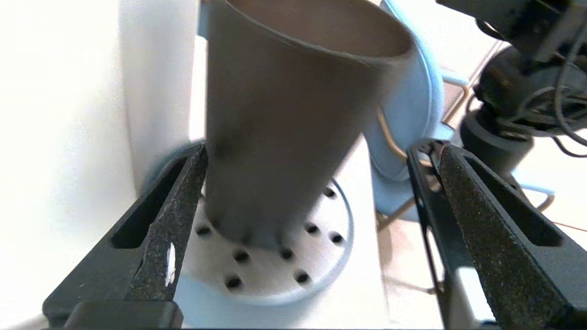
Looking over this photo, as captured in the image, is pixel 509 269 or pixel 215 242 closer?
pixel 509 269

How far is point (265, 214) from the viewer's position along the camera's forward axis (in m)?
0.153

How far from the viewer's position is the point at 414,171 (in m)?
0.431

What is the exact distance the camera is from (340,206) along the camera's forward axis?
20.0 cm

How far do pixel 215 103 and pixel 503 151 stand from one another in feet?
1.186

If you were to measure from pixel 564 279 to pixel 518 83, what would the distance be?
0.316 m

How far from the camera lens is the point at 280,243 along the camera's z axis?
170mm

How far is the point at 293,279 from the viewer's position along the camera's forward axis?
6.33 inches

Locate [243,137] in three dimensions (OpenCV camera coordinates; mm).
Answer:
(-20, -11, 127)

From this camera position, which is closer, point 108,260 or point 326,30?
point 108,260

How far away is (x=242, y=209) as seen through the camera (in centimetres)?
15.3

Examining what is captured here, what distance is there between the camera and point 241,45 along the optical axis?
0.104m

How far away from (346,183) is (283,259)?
15.3 centimetres

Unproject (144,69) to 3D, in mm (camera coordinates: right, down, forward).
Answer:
(-64, -41, 133)

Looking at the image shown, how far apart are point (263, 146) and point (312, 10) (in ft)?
0.236

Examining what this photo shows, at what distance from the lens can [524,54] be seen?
290mm

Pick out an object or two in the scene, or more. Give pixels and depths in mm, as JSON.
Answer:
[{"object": "cup", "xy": [283, 109], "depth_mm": 114}]

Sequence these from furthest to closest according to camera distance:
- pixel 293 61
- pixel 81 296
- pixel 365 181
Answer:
pixel 365 181 → pixel 293 61 → pixel 81 296
